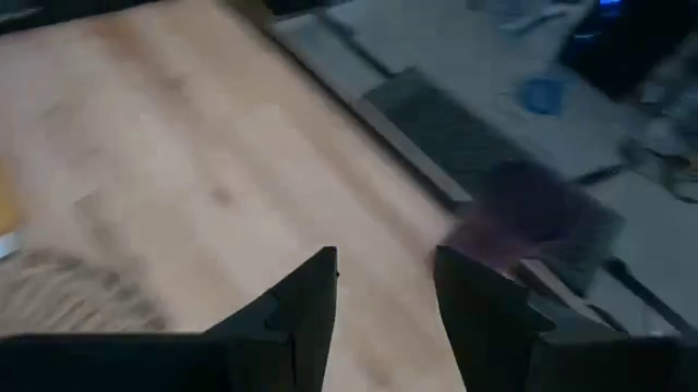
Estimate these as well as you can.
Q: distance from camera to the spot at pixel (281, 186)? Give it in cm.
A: 45.9 cm
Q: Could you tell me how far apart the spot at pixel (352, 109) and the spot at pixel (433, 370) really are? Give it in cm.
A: 37.3 cm
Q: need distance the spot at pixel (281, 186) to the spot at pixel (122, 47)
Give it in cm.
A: 35.6 cm
